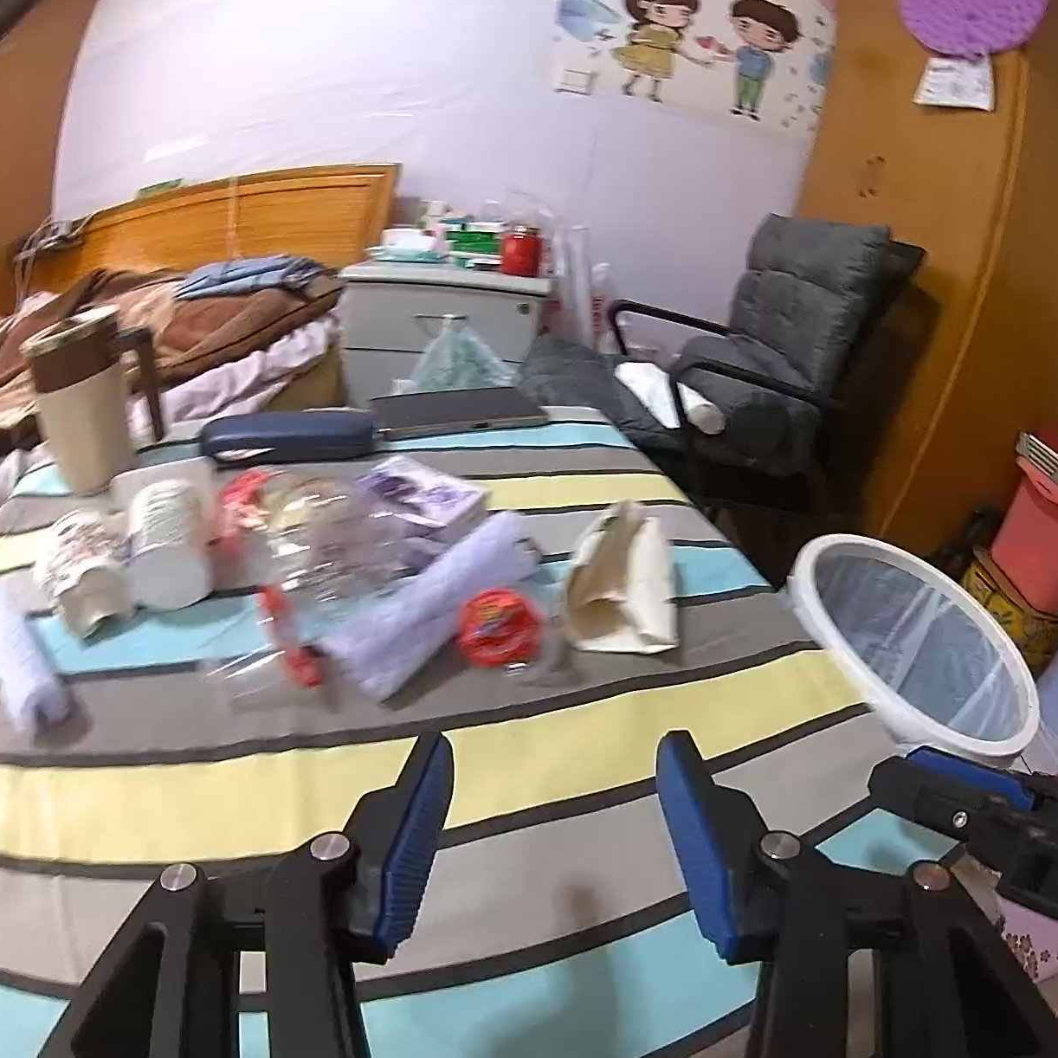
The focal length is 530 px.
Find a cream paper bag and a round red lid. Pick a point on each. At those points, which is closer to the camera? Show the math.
Cream paper bag: pixel (620, 578), depth ≈ 27.1 cm
Round red lid: pixel (499, 628), depth ≈ 23.4 cm
Comparison: 23.4 < 27.1
Closer to the camera: round red lid
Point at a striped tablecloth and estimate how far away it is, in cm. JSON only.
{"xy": [217, 777], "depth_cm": 17.0}
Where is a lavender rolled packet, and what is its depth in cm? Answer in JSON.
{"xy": [434, 604], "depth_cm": 22.3}
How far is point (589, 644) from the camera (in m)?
0.265
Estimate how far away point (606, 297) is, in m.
1.147
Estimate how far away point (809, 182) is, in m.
0.920
